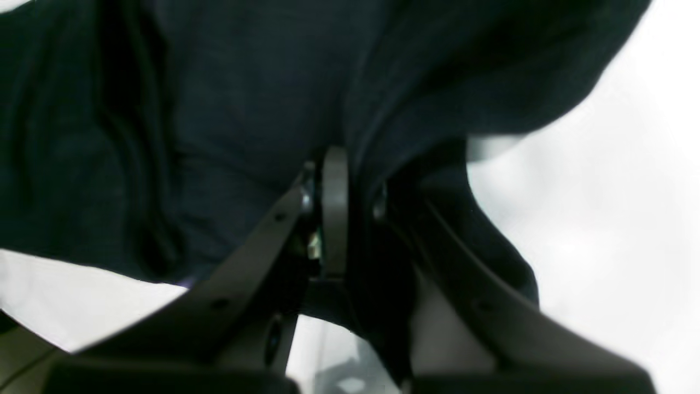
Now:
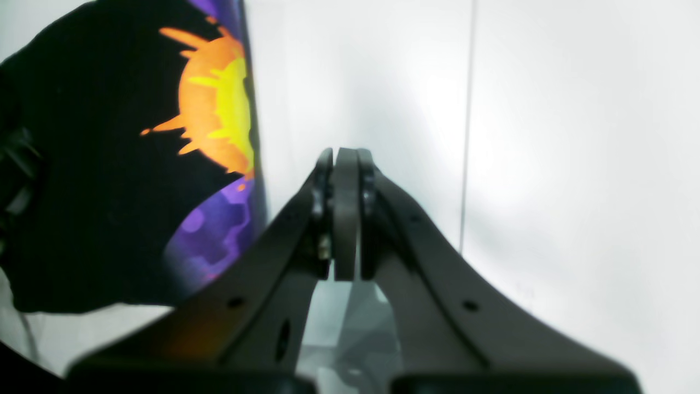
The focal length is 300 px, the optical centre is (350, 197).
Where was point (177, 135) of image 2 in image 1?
moved
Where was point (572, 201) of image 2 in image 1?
hidden
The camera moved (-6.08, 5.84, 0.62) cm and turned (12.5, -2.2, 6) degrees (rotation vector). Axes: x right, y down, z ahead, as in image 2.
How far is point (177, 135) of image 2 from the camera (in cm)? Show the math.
In image 1: it moved, so can't triangulate
Depth ≈ 17.9 cm
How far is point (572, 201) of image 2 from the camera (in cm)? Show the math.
In image 1: hidden, so can't triangulate
Depth ≈ 15.8 cm
